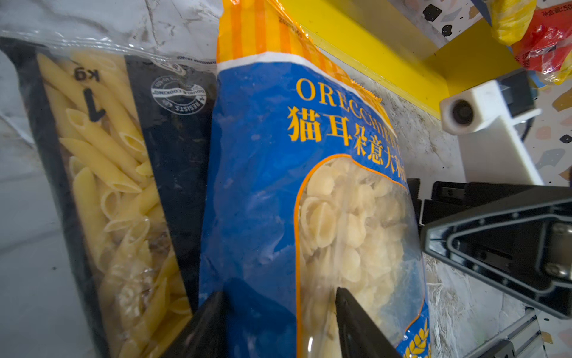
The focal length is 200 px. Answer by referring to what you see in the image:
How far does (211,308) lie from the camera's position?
7.9cm

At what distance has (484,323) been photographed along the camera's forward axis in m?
0.36

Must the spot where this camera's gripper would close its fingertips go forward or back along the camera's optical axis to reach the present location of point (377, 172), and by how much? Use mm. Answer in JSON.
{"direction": "forward", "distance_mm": 33}

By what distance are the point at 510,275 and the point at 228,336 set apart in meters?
0.16

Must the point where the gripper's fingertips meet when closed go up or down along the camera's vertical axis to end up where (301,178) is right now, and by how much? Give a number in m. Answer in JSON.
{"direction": "up", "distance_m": 0.055}

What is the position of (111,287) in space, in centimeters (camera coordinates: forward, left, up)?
(9.7, 8.3, -4.4)

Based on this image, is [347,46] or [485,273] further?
[347,46]

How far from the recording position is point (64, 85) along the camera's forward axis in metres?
0.10

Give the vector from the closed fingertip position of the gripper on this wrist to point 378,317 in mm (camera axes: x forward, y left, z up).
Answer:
(13, -52, -13)

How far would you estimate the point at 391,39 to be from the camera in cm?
38.4

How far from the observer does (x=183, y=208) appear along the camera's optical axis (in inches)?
4.32

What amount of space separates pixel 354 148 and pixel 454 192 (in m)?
0.15

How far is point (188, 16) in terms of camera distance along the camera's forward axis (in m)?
0.20

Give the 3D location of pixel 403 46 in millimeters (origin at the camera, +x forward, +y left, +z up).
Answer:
(405, -244, 268)

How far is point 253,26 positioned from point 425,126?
425mm

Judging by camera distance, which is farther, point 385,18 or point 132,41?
point 385,18

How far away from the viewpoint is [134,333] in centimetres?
9.7

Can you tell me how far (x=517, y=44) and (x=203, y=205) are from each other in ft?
1.23

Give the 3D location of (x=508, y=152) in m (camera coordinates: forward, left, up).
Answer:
(0.147, -0.165, 0.025)

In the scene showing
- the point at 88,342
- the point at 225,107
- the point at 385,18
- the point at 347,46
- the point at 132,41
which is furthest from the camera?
the point at 385,18

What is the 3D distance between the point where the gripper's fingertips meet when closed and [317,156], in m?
0.07

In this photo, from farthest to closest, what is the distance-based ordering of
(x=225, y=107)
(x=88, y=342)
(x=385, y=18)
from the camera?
(x=385, y=18) → (x=88, y=342) → (x=225, y=107)

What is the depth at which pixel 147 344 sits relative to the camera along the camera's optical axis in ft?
0.32

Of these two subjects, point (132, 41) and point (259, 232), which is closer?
point (259, 232)

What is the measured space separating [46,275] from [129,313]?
2.73 inches

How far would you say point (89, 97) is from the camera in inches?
4.11

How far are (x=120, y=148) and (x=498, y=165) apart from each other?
0.834 feet
